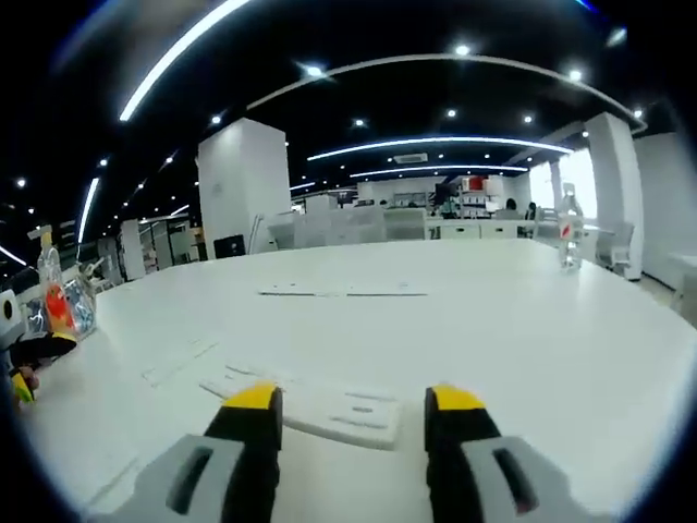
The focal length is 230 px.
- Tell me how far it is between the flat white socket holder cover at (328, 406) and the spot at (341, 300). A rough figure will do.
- 202 mm
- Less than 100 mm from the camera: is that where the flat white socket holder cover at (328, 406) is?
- No
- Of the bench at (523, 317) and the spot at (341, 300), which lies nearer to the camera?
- The bench at (523, 317)
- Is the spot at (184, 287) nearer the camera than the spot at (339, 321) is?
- No
